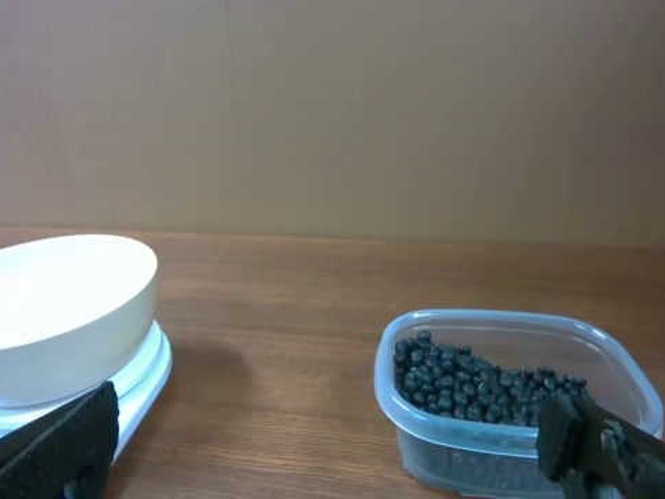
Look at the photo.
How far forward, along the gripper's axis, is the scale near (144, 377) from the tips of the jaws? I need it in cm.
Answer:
19.5
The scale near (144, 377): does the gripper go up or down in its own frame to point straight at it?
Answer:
down
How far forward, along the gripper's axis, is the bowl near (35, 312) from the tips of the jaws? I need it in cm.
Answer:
24.7
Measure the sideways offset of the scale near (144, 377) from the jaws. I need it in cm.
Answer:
14.7 to the left
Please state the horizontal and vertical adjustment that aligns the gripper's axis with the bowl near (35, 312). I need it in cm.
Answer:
25.7 to the left, 13.5 down
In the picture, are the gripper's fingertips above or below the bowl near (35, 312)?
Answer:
below
